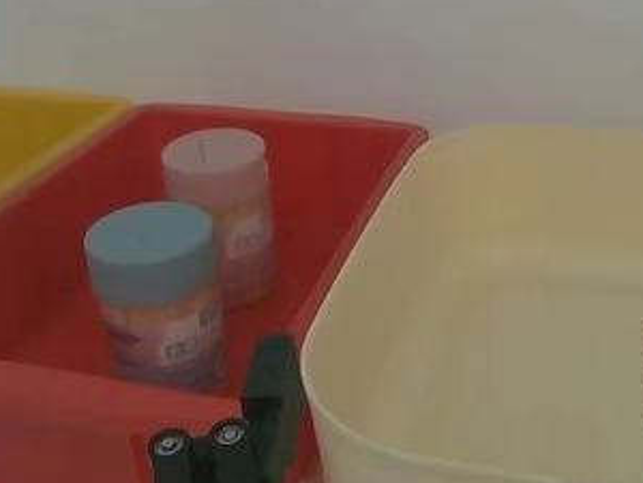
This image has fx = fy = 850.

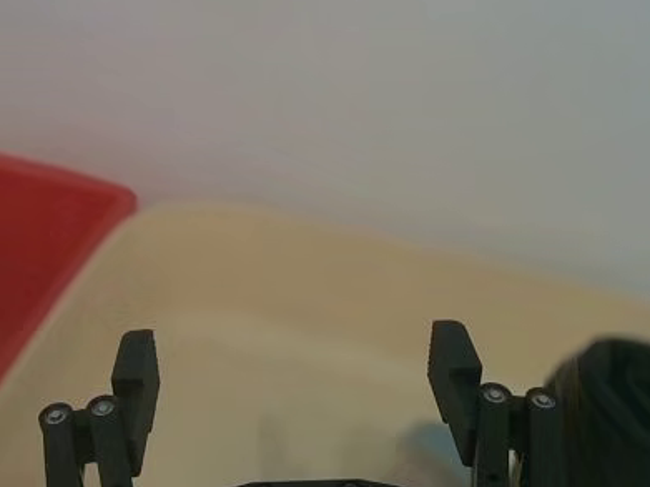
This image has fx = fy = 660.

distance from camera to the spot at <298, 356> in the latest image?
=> roughly 0.346 m
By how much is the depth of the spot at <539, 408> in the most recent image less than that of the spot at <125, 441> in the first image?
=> 0.144 m
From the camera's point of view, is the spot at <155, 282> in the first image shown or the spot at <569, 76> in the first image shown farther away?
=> the spot at <569, 76> in the first image shown
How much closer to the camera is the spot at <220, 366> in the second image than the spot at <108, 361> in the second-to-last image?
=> 0.078 m
